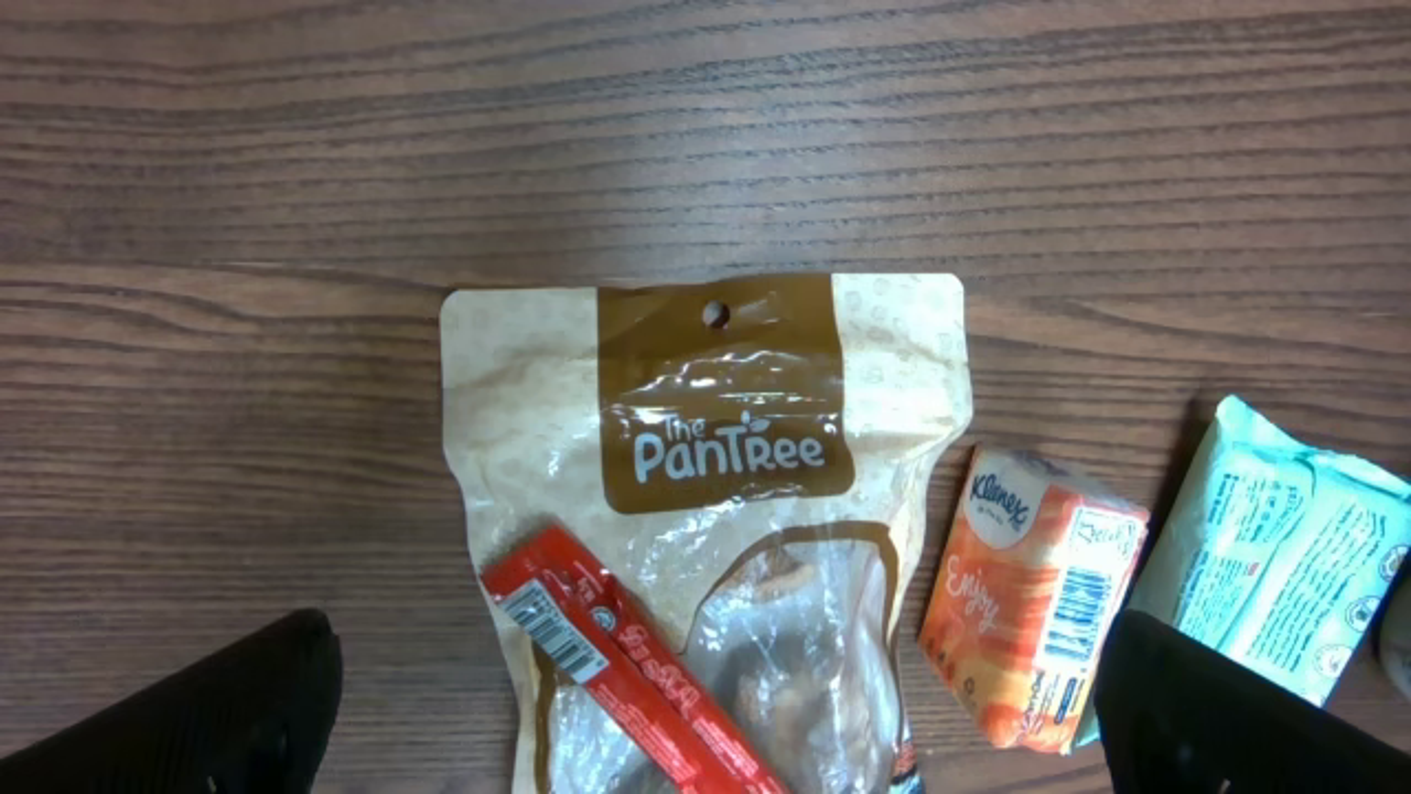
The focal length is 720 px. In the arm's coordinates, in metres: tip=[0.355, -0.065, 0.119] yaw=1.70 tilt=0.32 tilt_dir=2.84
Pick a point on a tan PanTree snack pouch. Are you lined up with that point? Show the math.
Tan PanTree snack pouch: at (713, 422)
Spot straight below the gripper: (653, 458)
Error right in the picture ≈ 0.017 m
Error up in the picture ≈ 0.009 m
Picture right, in the arm's axes = (cos(yaw), sin(yaw)) = (cos(1.70), sin(1.70)) = (-0.129, 0.992)
Picture up, in the arm's axes = (-sin(yaw), cos(yaw)) = (-0.992, -0.129)
Move = error right × picture right + error up × picture up = 0.017 × (-0.129, 0.992) + 0.009 × (-0.992, -0.129) = (-0.011, 0.016) m
Goal = tip + move = (0.355, -0.065) + (-0.011, 0.016) = (0.344, -0.049) m
Length of the move = √((-0.011)² + 0.016²) = 0.019 m
Lined up (within 0.02 m)? 0.019 < 0.02, so yes
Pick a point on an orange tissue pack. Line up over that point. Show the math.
Orange tissue pack: at (1046, 532)
Spot straight below the gripper: (653, 458)
Error right in the picture ≈ 0.103 m
Error up in the picture ≈ -0.017 m
Picture right, in the arm's axes = (cos(yaw), sin(yaw)) = (cos(1.70), sin(1.70)) = (-0.129, 0.992)
Picture up, in the arm's axes = (-sin(yaw), cos(yaw)) = (-0.992, -0.129)
Move = error right × picture right + error up × picture up = 0.103 × (-0.129, 0.992) + (-0.017) × (-0.992, -0.129) = (0.004, 0.104) m
Goal = tip + move = (0.355, -0.065) + (0.004, 0.104) = (0.359, 0.039) m
Length of the move = √(0.004² + 0.104²) = 0.104 m
Lined up to begin with (within 0.02 m)? 0.104 ≥ 0.02, so no
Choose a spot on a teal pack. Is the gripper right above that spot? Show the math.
Teal pack: at (1266, 576)
Spot straight below the gripper: (653, 458)
Error right in the picture ≈ 0.199 m
Error up in the picture ≈ -0.045 m
Picture right, in the arm's axes = (cos(yaw), sin(yaw)) = (cos(1.70), sin(1.70)) = (-0.129, 0.992)
Picture up, in the arm's axes = (-sin(yaw), cos(yaw)) = (-0.992, -0.129)
Move = error right × picture right + error up × picture up = 0.199 × (-0.129, 0.992) + (-0.045) × (-0.992, -0.129) = (0.019, 0.203) m
Goal = tip + move = (0.355, -0.065) + (0.019, 0.203) = (0.374, 0.138) m
Length of the move = √(0.019² + 0.203²) = 0.204 m
Lined up (within 0.02 m)? 0.204 ≥ 0.02, so no
